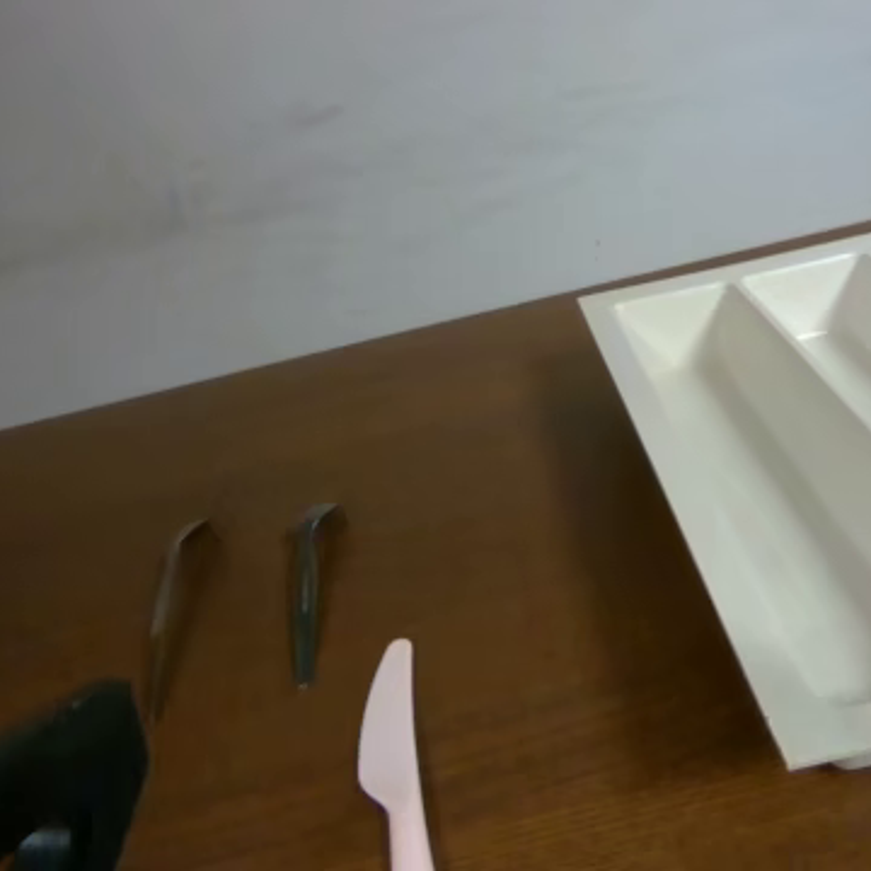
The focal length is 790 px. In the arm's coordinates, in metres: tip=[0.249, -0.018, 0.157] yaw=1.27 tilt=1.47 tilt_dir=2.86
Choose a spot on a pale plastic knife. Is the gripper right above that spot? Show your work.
Pale plastic knife: pixel (385, 753)
Going straight down, the gripper lands: below the image
Gap right in the image: about -0.081 m
Gap up in the image: about 0.122 m
Image right, in the arm's axes = (cos(yaw), sin(yaw)) = (cos(1.27), sin(1.27)) = (0.296, 0.955)
Image up, in the arm's axes = (-sin(yaw), cos(yaw)) = (-0.955, 0.296)
Move = gap right * image right + gap up * image up = -0.081 * (0.296, 0.955) + 0.122 * (-0.955, 0.296) = (-0.140, -0.041) m
Target = tip + move = (0.249, -0.018) + (-0.140, -0.041) = (0.109, -0.059) m
Length of the move = sqrt((-0.140)^2 + (-0.041)^2) = 0.146 m
Lined up (within 0.02 m)? 0.146 >= 0.02, so no
